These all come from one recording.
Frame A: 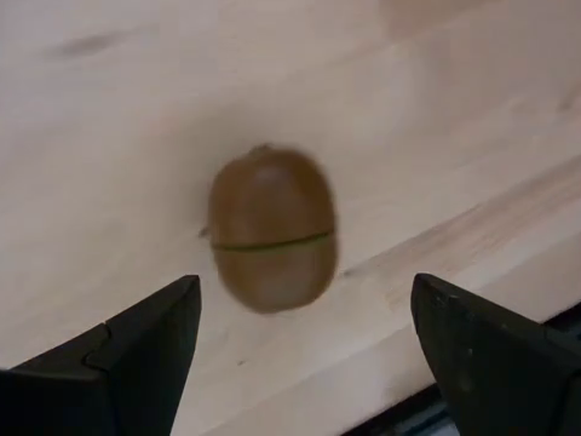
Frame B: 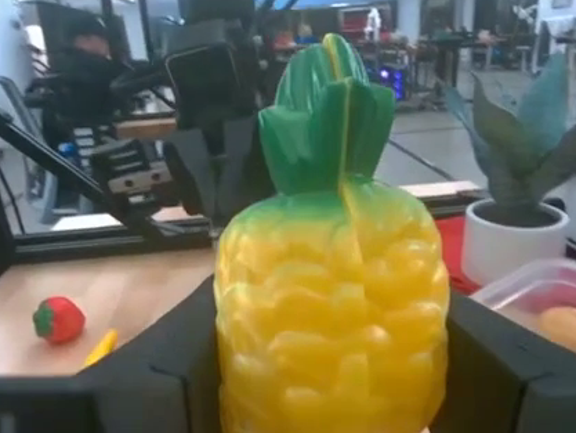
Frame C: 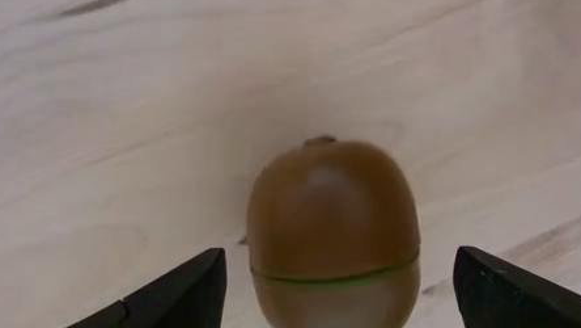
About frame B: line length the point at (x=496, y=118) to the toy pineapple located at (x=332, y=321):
41.6cm
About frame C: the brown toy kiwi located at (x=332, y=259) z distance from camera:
10.8cm
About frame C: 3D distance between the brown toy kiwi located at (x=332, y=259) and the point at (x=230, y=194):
5.0cm
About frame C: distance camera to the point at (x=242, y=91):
13.9cm
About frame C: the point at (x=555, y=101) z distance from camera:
15.8cm
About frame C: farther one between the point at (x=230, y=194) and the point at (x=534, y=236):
the point at (x=534, y=236)
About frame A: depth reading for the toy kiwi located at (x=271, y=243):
13.7cm
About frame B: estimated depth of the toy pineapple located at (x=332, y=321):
7.1cm
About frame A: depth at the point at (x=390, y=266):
20.7cm
